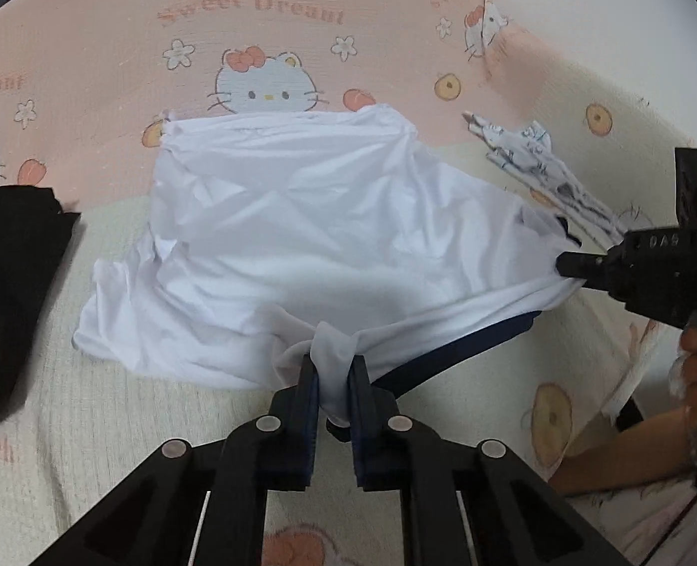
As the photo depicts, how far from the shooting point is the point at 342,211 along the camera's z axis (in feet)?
0.87

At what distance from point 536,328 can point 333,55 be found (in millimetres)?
542

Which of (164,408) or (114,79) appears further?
(114,79)

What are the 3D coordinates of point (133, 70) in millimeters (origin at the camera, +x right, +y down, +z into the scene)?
(-347, -353, 320)

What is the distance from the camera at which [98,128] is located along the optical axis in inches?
13.04

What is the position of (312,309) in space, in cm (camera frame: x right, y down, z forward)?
(-2.3, 1.7, 19.4)

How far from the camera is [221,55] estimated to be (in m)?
0.37

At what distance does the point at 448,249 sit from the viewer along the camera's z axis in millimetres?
242

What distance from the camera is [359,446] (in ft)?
0.24

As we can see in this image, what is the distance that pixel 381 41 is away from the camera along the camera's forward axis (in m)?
0.47

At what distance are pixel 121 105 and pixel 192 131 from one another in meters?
0.17

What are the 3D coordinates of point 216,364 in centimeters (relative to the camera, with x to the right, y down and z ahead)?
(-7.5, 4.6, 16.0)

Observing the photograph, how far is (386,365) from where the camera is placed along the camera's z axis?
6.29 inches

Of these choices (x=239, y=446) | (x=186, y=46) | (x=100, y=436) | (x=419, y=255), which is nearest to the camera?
(x=239, y=446)

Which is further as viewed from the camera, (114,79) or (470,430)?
(114,79)

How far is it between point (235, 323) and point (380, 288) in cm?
9.9

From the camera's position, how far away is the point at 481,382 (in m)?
0.18

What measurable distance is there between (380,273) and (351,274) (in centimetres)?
2.1

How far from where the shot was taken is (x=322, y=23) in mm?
414

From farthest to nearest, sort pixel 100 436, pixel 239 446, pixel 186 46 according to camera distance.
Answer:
pixel 186 46 > pixel 100 436 > pixel 239 446

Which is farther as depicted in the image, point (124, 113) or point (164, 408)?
point (124, 113)

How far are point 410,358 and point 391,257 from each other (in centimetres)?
9.2

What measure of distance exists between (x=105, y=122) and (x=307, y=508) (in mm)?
573
